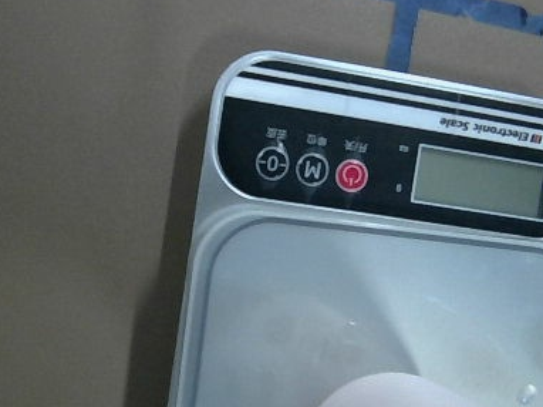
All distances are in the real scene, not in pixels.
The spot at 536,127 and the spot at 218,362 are 0.15 m apart.
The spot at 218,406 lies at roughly 0.22 m from the camera.
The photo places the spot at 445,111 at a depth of 0.24 m.
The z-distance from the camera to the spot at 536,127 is 0.25 m.
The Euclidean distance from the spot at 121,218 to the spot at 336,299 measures 0.09 m.
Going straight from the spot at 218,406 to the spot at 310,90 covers 0.11 m.
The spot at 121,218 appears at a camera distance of 0.25 m.
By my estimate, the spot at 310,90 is 0.24 m from the camera.
